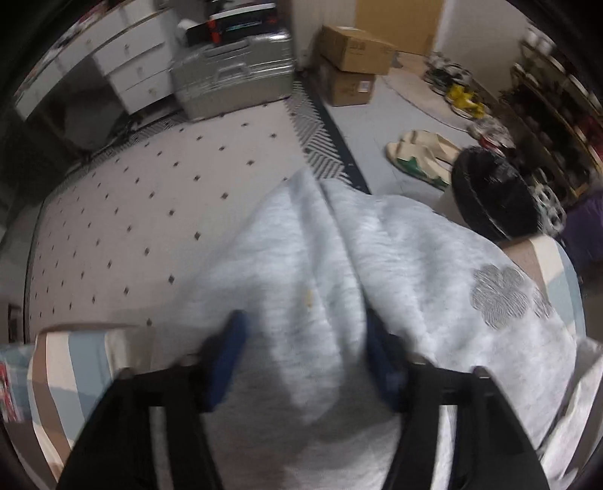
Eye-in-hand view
Given pixel (121,256) and pixel (156,115), return the one farther from the camera.
Answer: pixel (156,115)
Please determine how far apart pixel (121,256) and pixel (186,242) are. Give it in centimetres.
Answer: approximately 23.6 cm
Quick one: depth of pixel (391,392), in centimetres?
Answer: approximately 6.5 cm
